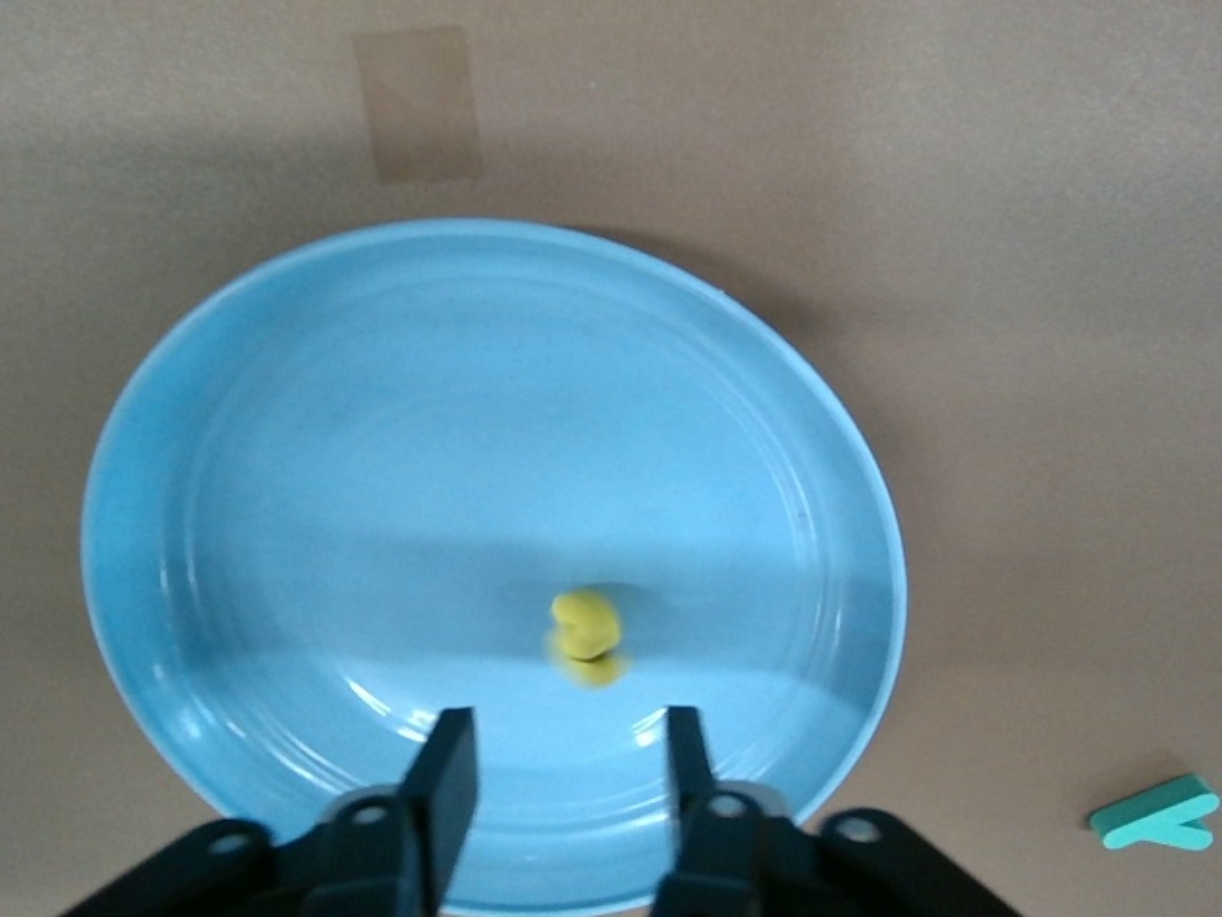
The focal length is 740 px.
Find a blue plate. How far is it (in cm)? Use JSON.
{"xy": [287, 478], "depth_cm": 18.3}
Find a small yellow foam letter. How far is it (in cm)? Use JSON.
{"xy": [587, 635], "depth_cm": 19.7}
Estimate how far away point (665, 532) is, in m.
0.190
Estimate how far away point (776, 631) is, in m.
0.198
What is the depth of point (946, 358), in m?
0.177
